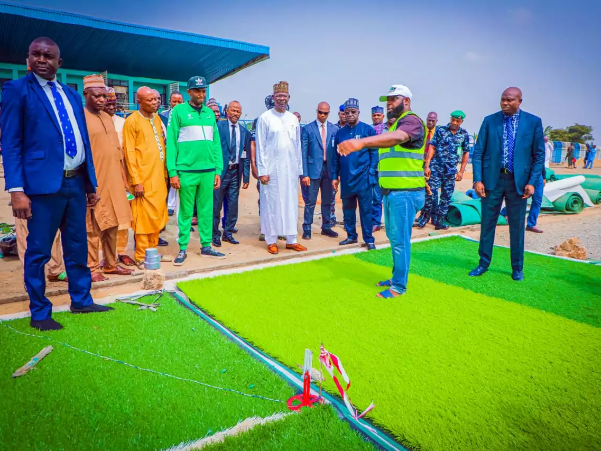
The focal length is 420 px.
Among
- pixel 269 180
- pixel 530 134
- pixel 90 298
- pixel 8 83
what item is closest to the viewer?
pixel 8 83

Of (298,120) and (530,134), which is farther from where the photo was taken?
(298,120)

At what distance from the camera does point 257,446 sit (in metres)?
2.03

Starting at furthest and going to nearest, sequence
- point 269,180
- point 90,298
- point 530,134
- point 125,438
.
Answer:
point 269,180, point 530,134, point 90,298, point 125,438

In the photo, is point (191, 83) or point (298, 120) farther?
point (298, 120)

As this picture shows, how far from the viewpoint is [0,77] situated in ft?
77.3

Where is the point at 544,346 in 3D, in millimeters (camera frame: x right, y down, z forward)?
(1836, 907, 3152)

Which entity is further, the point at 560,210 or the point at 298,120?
the point at 560,210

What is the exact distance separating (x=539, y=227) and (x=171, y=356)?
789 centimetres

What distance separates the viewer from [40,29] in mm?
20655

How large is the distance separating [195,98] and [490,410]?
447 cm

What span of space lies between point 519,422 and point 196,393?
5.87ft

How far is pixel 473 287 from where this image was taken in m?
4.55

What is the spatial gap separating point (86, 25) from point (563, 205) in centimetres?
2149

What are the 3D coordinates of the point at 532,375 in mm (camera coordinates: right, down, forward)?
(1504, 973, 2713)

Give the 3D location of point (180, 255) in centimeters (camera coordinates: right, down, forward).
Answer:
(-150, 38, 532)

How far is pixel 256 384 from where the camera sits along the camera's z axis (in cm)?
258

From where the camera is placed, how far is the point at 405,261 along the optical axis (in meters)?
4.16

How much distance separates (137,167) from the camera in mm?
4954

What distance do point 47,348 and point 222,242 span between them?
147 inches

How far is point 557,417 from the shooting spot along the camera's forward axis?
7.51ft

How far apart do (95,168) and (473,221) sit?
6765 mm

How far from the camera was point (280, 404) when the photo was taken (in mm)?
2376
